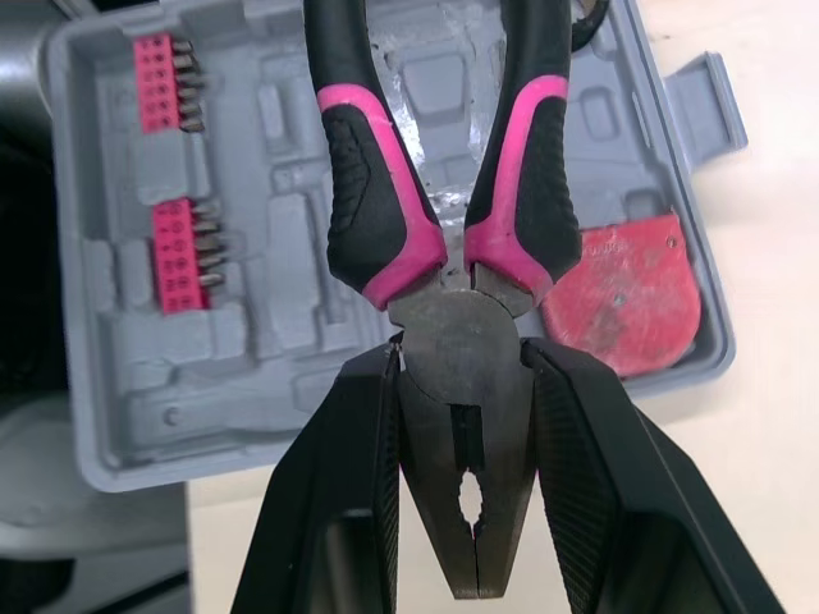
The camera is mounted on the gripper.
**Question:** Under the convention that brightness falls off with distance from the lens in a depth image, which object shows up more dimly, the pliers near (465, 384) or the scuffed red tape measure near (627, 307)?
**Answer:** the scuffed red tape measure

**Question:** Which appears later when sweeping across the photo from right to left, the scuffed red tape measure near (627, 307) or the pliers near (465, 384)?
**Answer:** the pliers

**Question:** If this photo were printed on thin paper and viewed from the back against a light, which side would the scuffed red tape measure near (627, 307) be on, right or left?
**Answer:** left

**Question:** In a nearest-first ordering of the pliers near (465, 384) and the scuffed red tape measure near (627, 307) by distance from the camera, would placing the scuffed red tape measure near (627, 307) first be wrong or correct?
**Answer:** wrong

